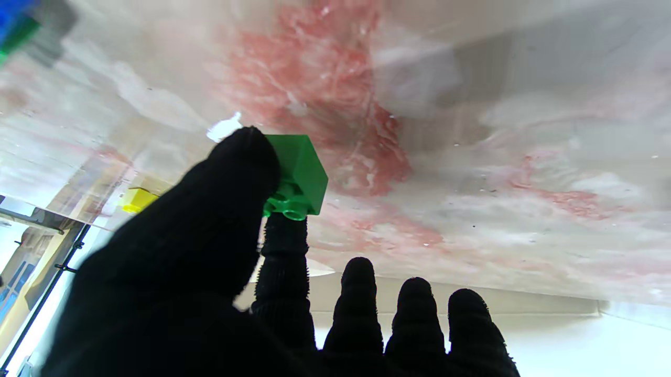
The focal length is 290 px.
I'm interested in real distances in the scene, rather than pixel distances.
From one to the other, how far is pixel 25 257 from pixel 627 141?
325.6cm

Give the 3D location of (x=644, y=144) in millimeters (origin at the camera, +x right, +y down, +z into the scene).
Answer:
(114, -18, 104)

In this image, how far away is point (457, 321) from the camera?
4.96 inches

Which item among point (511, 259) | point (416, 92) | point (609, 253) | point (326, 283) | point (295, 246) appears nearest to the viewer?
point (416, 92)

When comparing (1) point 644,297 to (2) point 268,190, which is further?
(1) point 644,297

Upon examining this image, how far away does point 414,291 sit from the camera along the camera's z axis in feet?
0.471

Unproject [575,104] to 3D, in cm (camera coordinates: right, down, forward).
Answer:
(8.0, -3.0, 9.6)

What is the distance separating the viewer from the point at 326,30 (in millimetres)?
92

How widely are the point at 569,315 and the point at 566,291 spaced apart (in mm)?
28

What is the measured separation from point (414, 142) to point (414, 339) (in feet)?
0.279

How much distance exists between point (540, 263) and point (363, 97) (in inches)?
8.88

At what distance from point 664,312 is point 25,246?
3370 mm

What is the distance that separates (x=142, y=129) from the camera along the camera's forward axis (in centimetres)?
17.8

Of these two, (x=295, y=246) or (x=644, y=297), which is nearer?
(x=295, y=246)

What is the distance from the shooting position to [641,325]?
0.888ft

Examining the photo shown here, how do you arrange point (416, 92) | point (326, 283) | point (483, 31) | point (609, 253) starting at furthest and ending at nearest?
point (326, 283) > point (609, 253) > point (416, 92) > point (483, 31)

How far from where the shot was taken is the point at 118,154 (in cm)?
22.1

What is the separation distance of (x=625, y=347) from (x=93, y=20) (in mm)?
456

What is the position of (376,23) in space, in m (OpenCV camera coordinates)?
(0.011, -0.051, 0.086)

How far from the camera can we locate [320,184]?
12.8cm

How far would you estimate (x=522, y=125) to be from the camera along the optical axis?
0.109 meters

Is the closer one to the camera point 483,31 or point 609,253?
point 483,31

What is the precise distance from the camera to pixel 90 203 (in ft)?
1.391
